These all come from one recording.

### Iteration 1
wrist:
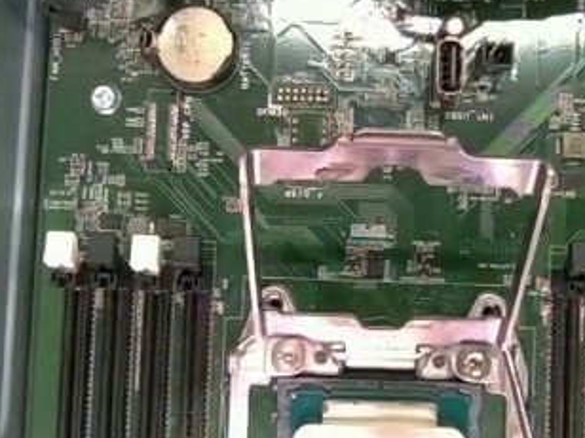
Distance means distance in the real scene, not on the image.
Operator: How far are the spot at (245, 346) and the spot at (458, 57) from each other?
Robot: 3.5 inches

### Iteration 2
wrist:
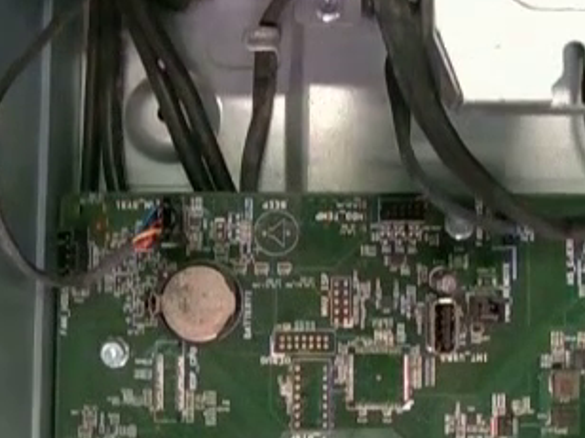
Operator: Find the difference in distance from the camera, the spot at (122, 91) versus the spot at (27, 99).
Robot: 1.3 inches
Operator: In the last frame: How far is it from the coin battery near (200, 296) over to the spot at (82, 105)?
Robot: 2.8 inches
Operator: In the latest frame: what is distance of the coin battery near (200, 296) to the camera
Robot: 8.0 inches
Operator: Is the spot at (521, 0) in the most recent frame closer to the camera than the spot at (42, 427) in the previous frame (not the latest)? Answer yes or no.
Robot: yes
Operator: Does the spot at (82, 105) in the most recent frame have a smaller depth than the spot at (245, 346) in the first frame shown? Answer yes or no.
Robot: no
